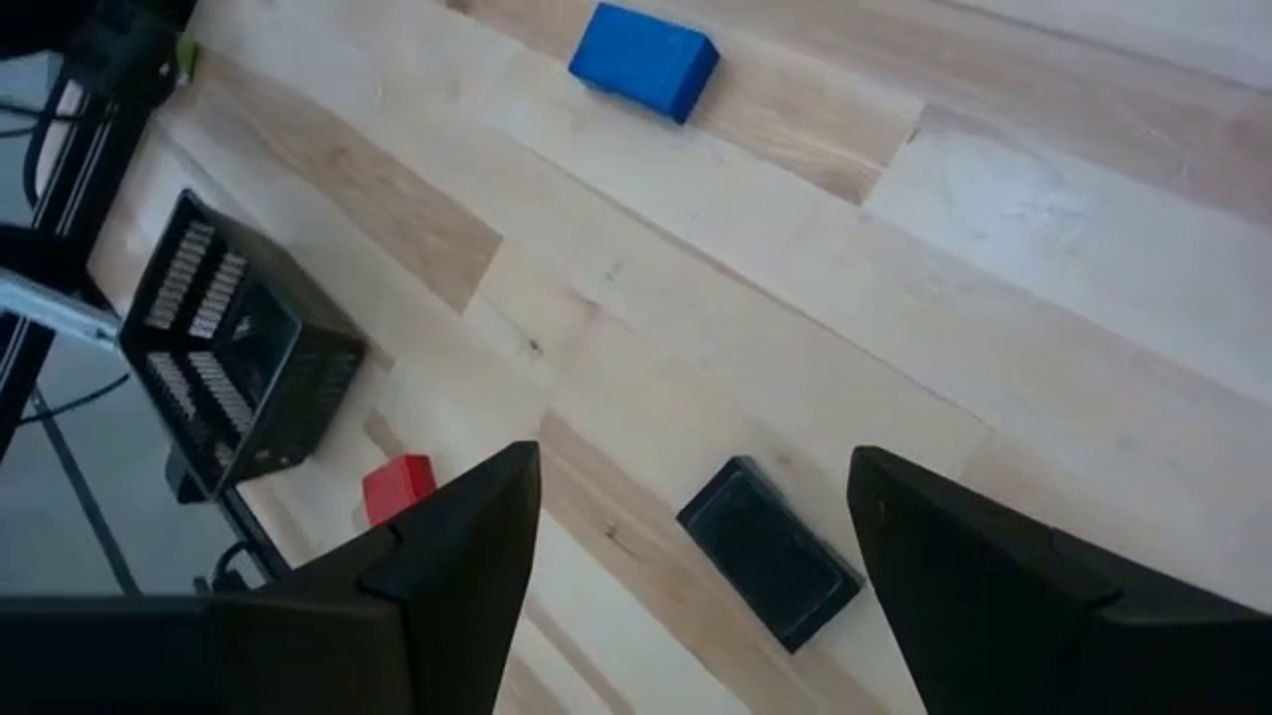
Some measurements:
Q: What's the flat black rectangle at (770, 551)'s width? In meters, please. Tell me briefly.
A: 0.034 m wide.
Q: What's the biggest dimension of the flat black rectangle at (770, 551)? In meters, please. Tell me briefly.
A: around 0.061 m
